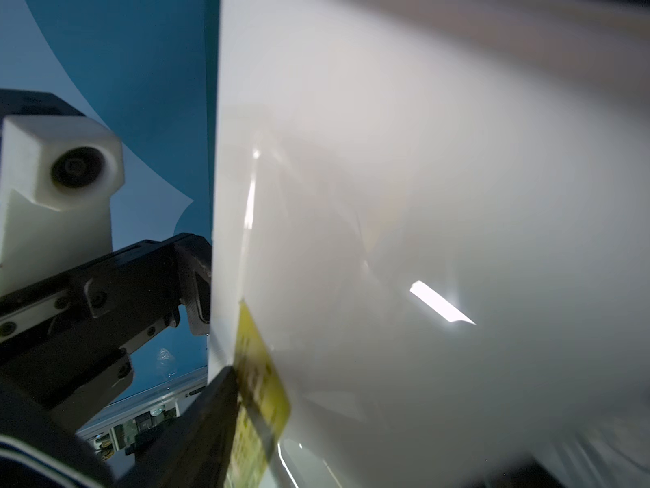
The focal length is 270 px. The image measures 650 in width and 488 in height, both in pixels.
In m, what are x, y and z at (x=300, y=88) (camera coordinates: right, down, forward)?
(-0.004, -0.026, 0.048)

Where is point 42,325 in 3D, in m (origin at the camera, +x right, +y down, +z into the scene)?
(-0.133, 0.035, 0.132)

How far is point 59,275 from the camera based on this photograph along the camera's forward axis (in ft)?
0.45

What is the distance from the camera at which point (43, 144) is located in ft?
0.30

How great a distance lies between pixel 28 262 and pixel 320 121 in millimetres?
152

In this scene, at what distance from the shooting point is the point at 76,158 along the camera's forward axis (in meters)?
0.10

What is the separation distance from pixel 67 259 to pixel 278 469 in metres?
0.14

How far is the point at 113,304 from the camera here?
0.14m

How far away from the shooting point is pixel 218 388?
0.08 metres

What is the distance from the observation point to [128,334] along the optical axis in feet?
0.51

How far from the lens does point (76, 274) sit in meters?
0.14

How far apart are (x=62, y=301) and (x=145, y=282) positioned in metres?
0.04

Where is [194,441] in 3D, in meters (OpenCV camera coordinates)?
(-0.031, 0.044, 0.067)

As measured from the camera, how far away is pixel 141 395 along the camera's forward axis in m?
0.68

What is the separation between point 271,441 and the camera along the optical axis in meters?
0.09
